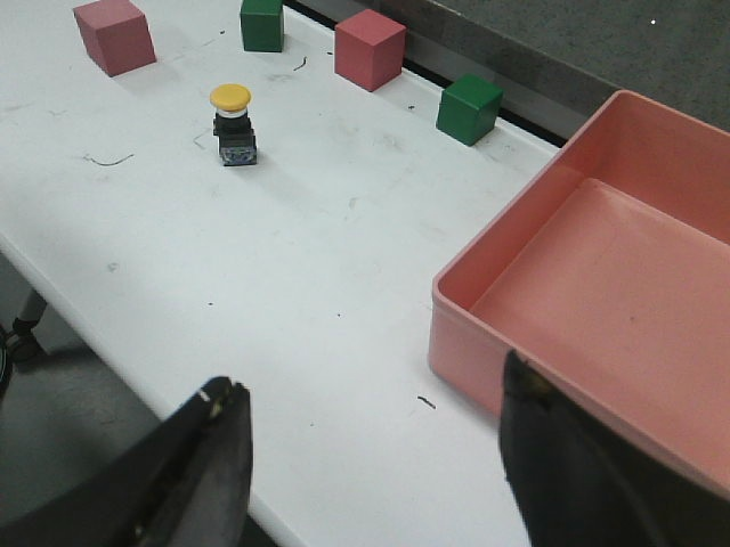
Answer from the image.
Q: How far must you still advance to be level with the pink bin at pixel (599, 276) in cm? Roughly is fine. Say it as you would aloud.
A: Thirty-seven centimetres.
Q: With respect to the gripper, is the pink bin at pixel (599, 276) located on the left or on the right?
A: Right.
